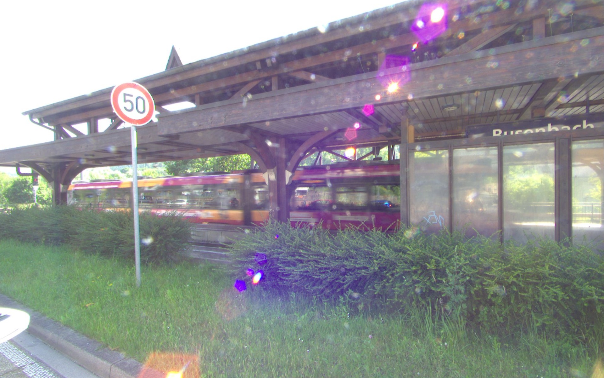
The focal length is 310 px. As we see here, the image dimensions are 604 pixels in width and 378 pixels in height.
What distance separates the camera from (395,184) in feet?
44.7

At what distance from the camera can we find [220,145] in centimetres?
841

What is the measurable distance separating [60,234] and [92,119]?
4.92m

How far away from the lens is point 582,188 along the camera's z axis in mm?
3639

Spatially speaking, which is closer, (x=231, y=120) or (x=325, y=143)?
(x=231, y=120)

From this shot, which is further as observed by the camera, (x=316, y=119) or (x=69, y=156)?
(x=69, y=156)

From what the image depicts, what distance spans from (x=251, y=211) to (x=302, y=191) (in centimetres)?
353

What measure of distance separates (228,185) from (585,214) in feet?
55.4

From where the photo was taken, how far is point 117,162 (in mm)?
11699

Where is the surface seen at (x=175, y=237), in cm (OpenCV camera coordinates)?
(-252, 82, 611)

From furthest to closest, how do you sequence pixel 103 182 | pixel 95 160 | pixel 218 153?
pixel 103 182
pixel 95 160
pixel 218 153

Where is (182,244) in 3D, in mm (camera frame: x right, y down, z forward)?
(-2459, 971, 6316)

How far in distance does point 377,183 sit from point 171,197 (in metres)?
17.8

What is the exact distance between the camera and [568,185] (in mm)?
3675

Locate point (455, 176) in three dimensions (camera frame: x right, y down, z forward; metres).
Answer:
(2.11, -0.24, 4.27)

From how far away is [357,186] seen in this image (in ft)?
47.6

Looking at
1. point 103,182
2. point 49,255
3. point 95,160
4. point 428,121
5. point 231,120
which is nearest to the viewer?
point 231,120

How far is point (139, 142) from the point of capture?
7.17m

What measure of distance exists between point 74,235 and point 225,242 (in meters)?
8.14

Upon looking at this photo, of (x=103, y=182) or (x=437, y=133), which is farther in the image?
(x=103, y=182)

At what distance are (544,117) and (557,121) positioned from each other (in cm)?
22

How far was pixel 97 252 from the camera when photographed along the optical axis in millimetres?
6864

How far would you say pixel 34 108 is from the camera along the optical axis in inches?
440
